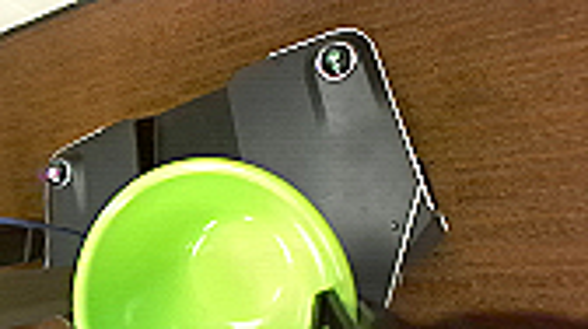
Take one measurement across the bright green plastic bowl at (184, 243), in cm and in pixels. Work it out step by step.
True size ≈ 12.3 cm
Endpoints: (85, 243), (337, 243)
Size in the image = 337 − 85 = 252 px
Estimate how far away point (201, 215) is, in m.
0.19
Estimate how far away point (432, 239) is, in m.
0.41
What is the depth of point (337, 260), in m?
0.15
